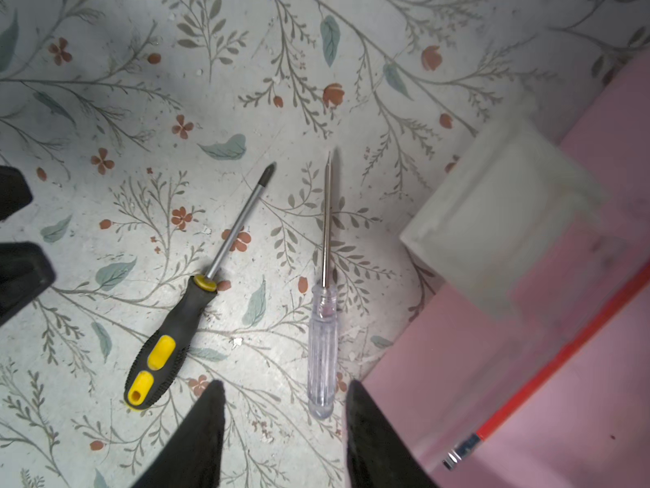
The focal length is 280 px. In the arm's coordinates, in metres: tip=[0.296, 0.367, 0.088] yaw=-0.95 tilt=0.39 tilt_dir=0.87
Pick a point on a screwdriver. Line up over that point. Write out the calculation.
Screwdriver: pixel (159, 360)
Going straight down, the gripper lands at: (295, 315)
Offset right in the picture: about -0.076 m
Offset up in the picture: about -0.020 m
Picture right, in the arm's axes = (cos(yaw), sin(yaw)) = (cos(-0.95), sin(-0.95)) = (0.582, -0.813)
Picture up, in the arm's axes = (-sin(yaw), cos(yaw)) = (0.813, 0.582)
Move = offset right * picture right + offset up * picture up = -0.076 * (0.582, -0.813) + (-0.020) * (0.813, 0.582) = (-0.060, 0.050) m
Goal = tip + move = (0.296, 0.367) + (-0.060, 0.050) = (0.236, 0.417) m
Distance to move = sqrt((-0.060)^2 + 0.050^2) = 0.078 m
Lined up before moving (within 0.02 m)? 0.078 >= 0.02, so no
